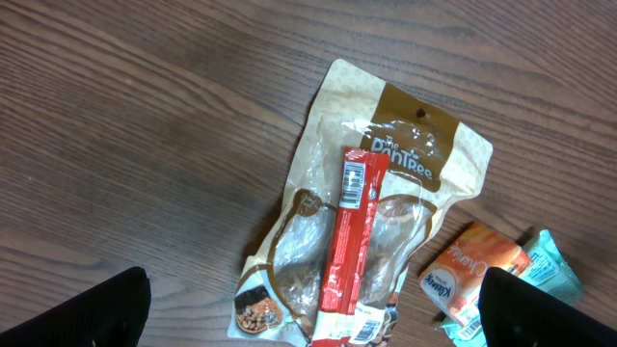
Question: Turning the image 90 degrees counterclockwise, in which half would the small orange packet seen at (480, 250) land, top or bottom?
Answer: top

Question: Sideways bump of the small orange packet seen at (480, 250) with the gripper: trailing edge is left or right, camera view?
Answer: left

